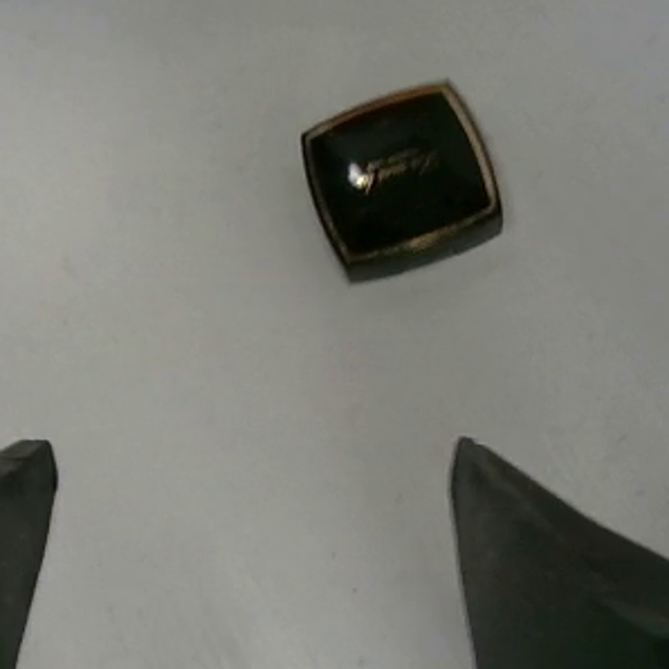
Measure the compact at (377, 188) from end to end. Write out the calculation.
Actual size ≈ 6.5 cm
Edges: (318, 209), (485, 151)
Apparent size = √((485 − 318)² + (209 − 151)²) = 177 px
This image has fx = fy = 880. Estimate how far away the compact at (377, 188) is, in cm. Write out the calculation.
Depth = focal length × actual size ÷ apparent size = 880 × 6.5 ÷ 177 = 32.3 cm
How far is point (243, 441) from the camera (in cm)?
33.1
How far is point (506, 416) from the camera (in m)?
0.313
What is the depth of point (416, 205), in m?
0.323
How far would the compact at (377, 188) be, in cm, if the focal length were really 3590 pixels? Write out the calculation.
Depth = focal length × actual size ÷ apparent size = 3590 × 6.5 ÷ 177 = 131.8 cm
